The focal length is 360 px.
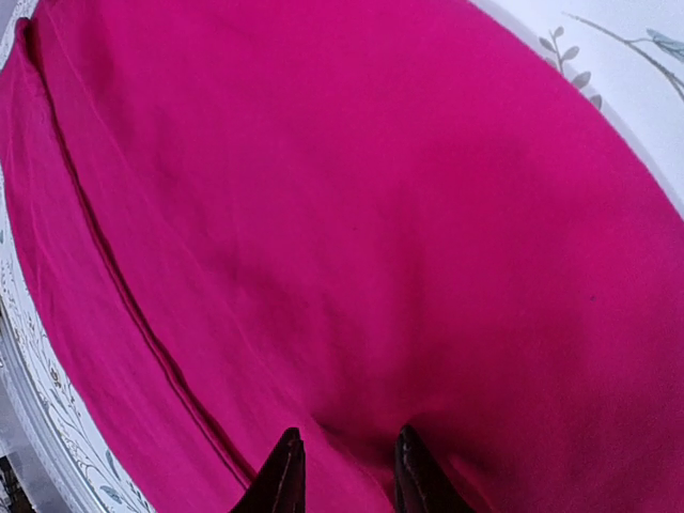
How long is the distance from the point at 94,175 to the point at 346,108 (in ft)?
0.419

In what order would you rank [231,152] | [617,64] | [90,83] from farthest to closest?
[90,83], [231,152], [617,64]

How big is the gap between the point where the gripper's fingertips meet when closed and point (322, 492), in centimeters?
3.0

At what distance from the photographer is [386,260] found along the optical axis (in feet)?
0.294

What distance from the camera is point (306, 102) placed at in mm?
94

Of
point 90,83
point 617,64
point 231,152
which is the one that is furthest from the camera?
point 90,83

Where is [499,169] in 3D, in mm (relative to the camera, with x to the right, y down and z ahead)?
(35, -19, 76)

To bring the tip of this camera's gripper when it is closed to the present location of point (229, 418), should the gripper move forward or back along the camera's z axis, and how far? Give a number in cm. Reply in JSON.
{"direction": "forward", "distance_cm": 2.3}

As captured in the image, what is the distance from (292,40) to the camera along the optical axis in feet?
0.309

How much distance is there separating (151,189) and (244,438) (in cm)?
9.7

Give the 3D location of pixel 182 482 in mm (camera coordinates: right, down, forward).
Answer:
(-74, 104, 133)

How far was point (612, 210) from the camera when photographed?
0.210 feet

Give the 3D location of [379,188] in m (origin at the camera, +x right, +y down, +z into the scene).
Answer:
(0.009, -0.016, 0.088)

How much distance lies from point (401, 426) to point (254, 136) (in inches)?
3.66

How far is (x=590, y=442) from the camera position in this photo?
0.226 feet

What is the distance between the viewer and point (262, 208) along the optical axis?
104 millimetres

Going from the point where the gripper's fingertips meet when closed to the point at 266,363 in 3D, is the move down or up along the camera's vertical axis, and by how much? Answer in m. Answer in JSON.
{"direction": "up", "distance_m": 0.019}

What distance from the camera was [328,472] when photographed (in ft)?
0.331

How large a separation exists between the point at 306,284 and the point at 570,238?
68 mm

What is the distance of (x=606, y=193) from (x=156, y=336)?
0.501ft

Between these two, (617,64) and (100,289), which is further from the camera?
(100,289)

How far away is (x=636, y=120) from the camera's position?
0.208 feet

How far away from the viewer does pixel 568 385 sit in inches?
2.82

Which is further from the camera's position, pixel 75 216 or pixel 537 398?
pixel 75 216

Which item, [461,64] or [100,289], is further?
[100,289]

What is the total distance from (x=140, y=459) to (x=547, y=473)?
6.94 inches

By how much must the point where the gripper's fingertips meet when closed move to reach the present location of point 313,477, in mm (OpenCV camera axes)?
(-11, 20, 10)
